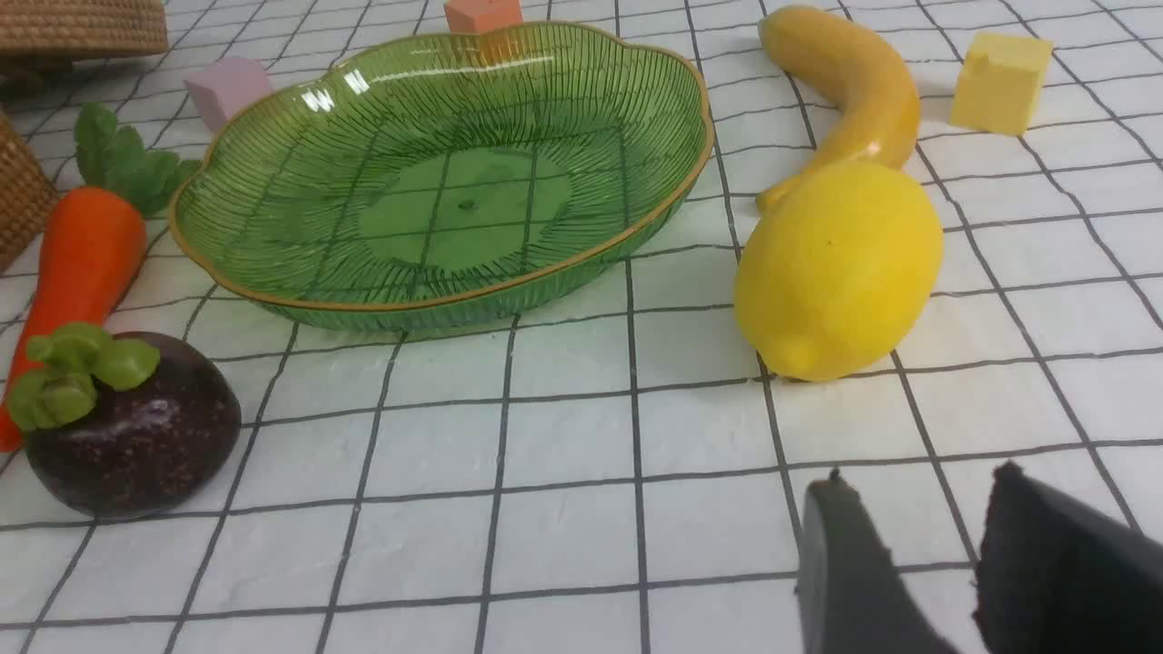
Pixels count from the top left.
Query: In the real world, how wide is the lemon at 841,252? A rough figure will do.
Result: 73 millimetres
